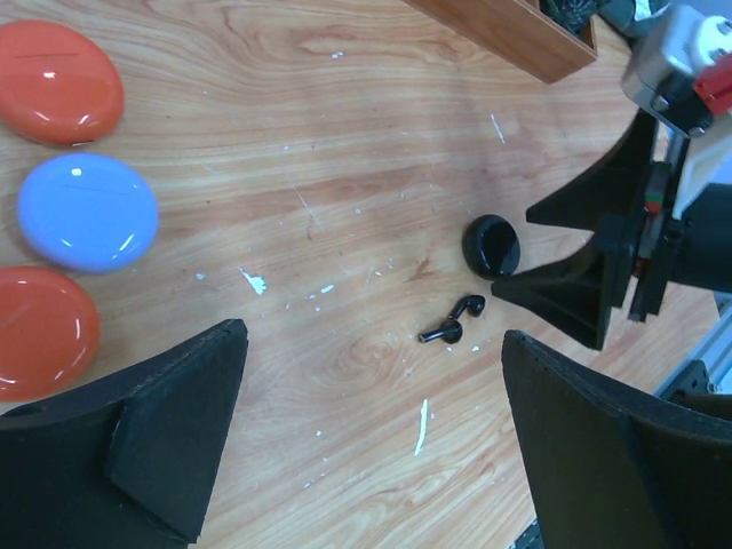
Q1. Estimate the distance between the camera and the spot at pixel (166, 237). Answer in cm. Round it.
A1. Roughly 21 centimetres.

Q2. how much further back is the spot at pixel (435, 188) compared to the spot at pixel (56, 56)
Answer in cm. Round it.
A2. Roughly 14 centimetres.

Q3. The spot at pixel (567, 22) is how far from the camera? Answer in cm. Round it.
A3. Roughly 37 centimetres.

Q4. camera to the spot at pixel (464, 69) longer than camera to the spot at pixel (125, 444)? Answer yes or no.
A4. Yes.

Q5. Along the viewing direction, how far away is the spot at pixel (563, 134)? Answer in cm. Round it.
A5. Roughly 44 centimetres.

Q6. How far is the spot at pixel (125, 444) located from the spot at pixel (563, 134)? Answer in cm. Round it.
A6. Roughly 46 centimetres.

